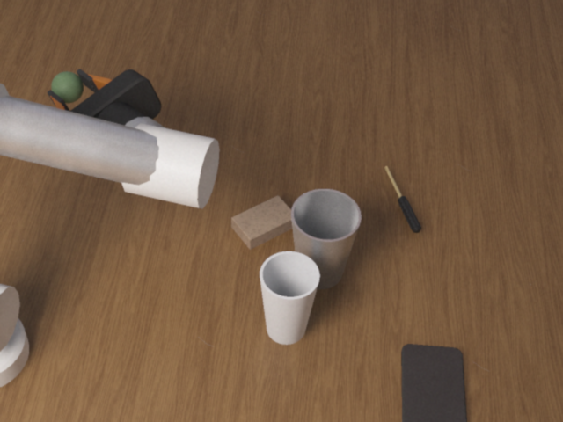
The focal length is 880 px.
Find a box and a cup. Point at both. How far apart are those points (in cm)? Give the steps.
Box: pixel (263, 221), depth ≈ 118.1 cm
Cup: pixel (326, 224), depth ≈ 113.6 cm
Offset across the image ≈ 8.2 cm
Depth offset = 118.1 - 113.6 = 4.5 cm
Distance = √(offset across the image² + depth offset²) = √(8.2² + 4.5²) = 9.4 cm
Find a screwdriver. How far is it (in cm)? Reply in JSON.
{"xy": [405, 207], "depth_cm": 121.9}
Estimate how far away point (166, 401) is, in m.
1.024
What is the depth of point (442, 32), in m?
1.502
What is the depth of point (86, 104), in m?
1.026
